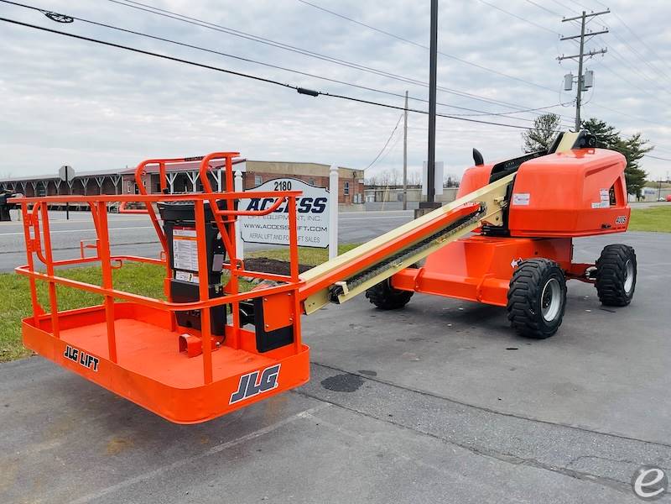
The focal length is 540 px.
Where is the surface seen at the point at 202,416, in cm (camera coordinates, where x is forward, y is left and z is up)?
(333, 82, -101)

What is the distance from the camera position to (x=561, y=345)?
6.31 meters

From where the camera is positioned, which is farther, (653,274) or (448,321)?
(653,274)

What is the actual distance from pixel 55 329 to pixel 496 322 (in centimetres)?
539

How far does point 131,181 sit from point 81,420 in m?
46.8

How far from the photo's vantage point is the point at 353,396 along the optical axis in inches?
186

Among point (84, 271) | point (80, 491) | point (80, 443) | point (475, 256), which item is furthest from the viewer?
point (84, 271)

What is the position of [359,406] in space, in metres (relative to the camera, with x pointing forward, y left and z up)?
(4.50, -0.20, -1.28)

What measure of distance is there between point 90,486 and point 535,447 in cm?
292

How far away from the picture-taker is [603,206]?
7719mm

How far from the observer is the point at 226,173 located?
14.1 feet

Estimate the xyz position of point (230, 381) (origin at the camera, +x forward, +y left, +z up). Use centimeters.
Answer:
(346, 67, -83)

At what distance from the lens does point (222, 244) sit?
4.38 metres

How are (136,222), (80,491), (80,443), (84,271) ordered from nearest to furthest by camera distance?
(80,491), (80,443), (84,271), (136,222)

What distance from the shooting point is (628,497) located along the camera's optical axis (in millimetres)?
3135

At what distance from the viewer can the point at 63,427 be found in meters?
4.08

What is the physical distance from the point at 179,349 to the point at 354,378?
1.72 metres

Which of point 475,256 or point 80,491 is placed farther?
point 475,256

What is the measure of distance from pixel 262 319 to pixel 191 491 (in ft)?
4.04

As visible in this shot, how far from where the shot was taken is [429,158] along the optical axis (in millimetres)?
13172

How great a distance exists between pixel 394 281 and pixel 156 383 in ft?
15.6

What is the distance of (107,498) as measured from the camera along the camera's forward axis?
314 cm

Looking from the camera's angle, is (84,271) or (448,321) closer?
(448,321)
